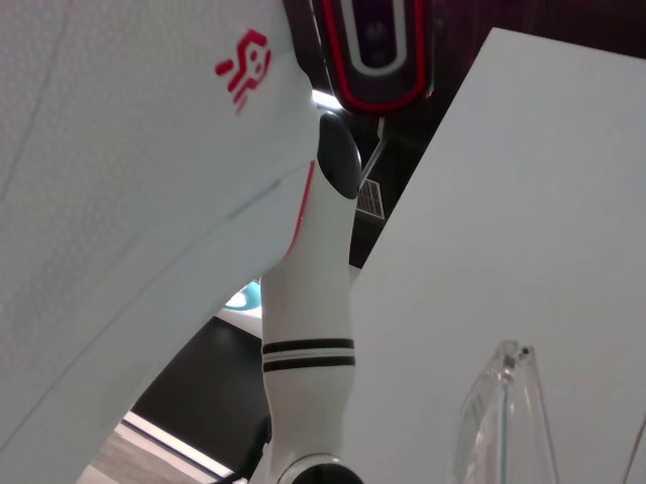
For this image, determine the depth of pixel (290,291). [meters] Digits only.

0.411

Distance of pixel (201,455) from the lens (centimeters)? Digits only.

363.1

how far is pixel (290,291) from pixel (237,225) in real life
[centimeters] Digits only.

9.5

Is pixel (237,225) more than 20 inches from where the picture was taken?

Nope

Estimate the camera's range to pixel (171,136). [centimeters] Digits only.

23.4

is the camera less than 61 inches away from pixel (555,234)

Yep

